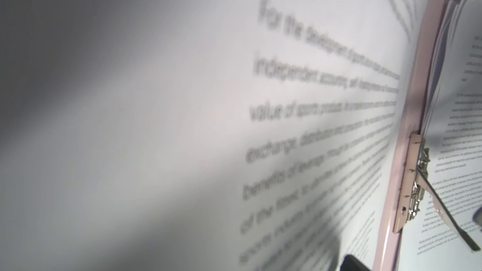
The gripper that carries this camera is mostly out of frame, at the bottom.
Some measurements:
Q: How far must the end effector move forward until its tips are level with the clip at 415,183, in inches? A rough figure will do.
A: 4 inches.
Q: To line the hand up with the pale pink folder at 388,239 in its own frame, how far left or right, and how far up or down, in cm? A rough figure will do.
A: Right by 15 centimeters, then down by 8 centimeters.
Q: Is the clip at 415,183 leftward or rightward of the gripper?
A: Right.
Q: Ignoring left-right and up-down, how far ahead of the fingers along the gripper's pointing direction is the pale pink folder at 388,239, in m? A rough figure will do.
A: 0.08 meters.
